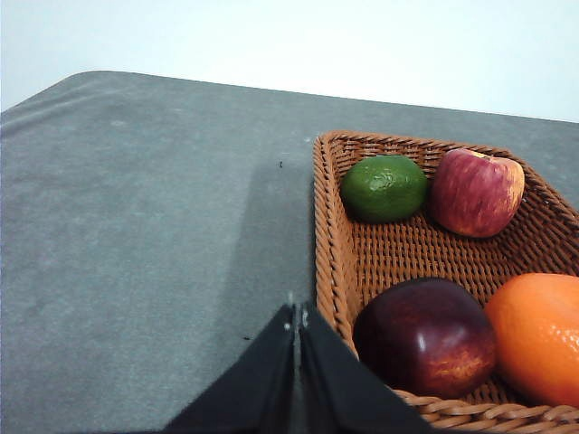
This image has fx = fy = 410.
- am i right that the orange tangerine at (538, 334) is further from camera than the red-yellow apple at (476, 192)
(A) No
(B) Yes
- (A) No
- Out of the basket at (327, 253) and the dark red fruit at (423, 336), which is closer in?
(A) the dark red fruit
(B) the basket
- (A) the dark red fruit
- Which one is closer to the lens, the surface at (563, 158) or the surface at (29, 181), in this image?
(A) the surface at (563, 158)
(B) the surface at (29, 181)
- (B) the surface at (29, 181)
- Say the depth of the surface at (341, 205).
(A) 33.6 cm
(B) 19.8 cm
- (A) 33.6 cm
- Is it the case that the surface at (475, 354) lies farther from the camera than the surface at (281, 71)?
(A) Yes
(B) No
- (B) No
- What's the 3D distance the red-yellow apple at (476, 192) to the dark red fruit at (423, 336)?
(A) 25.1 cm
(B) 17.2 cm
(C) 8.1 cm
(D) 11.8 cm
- (B) 17.2 cm
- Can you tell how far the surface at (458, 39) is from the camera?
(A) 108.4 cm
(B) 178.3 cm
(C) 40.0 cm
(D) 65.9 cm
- (D) 65.9 cm
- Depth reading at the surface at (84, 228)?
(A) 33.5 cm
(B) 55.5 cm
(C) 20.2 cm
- (A) 33.5 cm
